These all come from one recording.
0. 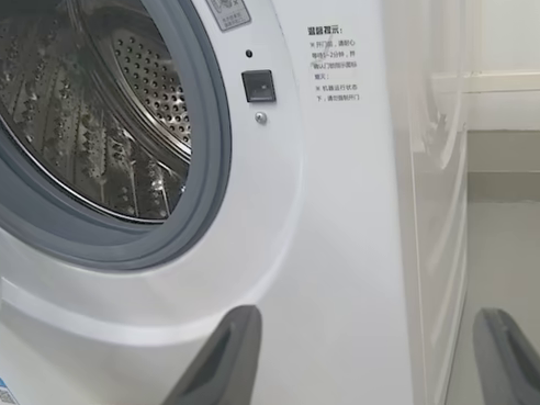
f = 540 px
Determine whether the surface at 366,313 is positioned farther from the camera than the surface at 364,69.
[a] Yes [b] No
[a]
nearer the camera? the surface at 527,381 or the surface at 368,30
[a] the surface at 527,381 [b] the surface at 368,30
[a]
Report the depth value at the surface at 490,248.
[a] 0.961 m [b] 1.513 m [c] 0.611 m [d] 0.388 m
[a]
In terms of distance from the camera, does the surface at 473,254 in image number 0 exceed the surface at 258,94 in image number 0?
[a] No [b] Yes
[b]
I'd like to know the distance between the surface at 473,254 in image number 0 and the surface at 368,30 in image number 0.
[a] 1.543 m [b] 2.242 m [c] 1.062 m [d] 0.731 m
[d]
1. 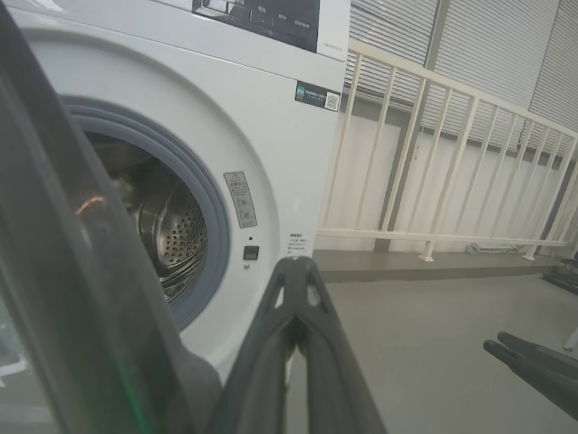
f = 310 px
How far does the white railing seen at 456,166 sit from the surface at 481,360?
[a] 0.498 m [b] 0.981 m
[b]
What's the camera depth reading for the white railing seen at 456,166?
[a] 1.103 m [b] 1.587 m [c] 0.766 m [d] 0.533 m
[b]
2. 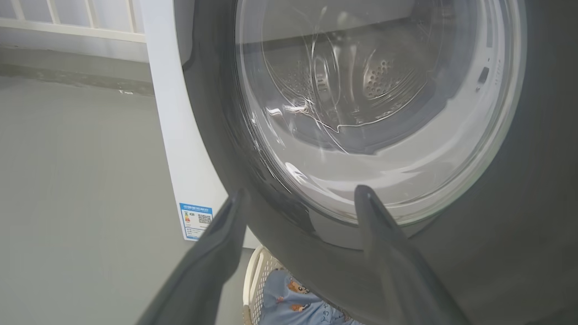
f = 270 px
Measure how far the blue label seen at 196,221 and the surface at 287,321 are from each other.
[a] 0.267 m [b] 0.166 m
[a]
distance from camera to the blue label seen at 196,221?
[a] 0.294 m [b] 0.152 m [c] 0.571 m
[c]
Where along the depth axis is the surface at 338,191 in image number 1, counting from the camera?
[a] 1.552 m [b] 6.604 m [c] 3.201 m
[a]
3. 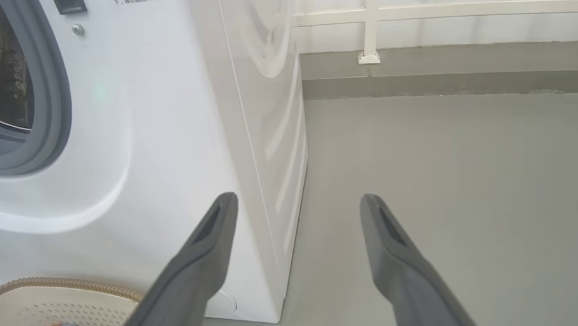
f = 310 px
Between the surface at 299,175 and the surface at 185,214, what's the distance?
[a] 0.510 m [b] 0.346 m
[b]
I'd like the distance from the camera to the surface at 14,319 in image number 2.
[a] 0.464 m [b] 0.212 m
[a]
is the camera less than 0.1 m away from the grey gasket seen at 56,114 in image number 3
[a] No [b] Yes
[a]
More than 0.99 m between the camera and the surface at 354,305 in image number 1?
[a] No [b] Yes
[b]
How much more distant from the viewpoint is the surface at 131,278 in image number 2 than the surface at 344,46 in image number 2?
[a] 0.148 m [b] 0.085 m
[a]
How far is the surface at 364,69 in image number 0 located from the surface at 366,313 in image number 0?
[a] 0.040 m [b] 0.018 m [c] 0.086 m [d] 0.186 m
[d]
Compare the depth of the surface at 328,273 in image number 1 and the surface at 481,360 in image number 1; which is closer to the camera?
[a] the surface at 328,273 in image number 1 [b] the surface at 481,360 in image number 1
[b]
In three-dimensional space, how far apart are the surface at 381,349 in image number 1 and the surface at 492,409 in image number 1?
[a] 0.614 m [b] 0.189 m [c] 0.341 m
[c]
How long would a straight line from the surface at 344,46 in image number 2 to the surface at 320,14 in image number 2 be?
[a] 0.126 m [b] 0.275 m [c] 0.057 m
[c]
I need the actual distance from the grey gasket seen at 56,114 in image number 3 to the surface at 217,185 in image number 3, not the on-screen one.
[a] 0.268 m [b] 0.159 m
[b]
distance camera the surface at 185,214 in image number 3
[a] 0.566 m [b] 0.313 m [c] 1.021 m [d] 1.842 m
[b]
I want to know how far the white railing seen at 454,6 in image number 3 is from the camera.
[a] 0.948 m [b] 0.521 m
[a]
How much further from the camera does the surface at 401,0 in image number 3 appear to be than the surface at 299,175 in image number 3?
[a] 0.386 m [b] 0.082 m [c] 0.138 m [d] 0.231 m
[a]
